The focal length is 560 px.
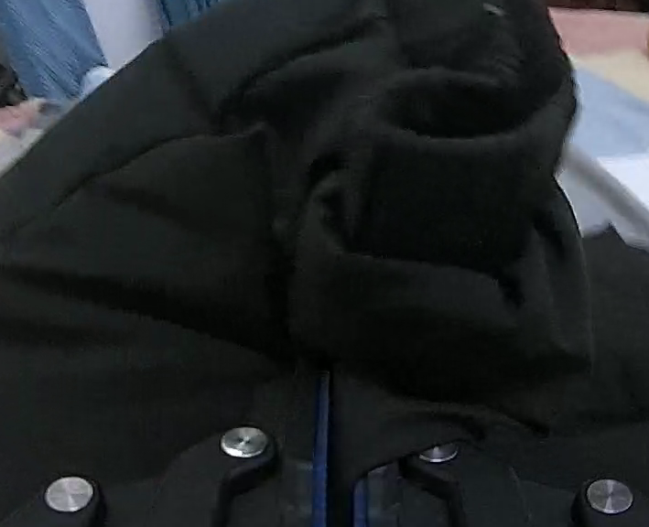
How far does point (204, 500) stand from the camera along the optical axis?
71 millimetres

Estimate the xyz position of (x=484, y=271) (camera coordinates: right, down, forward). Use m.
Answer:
(0.033, 0.002, 0.114)

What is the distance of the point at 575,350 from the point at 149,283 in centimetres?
8.5

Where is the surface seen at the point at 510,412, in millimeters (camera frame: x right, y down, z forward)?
(39, 33, 114)

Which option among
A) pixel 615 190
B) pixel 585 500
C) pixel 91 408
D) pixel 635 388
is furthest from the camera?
pixel 615 190

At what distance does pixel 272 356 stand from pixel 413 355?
0.028 m

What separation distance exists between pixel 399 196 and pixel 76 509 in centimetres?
8.0

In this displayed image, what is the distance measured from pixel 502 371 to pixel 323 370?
37 mm

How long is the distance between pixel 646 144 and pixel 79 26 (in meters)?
1.063

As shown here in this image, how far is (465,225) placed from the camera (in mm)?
111

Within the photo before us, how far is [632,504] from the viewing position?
2.60 inches

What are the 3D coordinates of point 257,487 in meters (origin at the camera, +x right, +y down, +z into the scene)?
(-0.010, 0.034, 0.081)

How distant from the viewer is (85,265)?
0.101 meters

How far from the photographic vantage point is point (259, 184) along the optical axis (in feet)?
0.372

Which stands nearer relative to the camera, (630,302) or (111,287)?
(111,287)

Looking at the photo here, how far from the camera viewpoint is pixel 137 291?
104 millimetres

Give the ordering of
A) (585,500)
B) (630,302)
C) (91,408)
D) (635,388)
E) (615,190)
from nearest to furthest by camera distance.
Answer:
1. (585,500)
2. (91,408)
3. (635,388)
4. (630,302)
5. (615,190)

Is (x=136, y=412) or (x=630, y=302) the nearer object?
(x=136, y=412)

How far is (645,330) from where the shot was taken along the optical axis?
18.3cm

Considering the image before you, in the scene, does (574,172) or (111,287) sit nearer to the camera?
(111,287)

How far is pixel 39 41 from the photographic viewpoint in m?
0.860

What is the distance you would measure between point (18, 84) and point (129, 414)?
115.6cm

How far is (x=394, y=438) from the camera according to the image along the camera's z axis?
9.0 cm
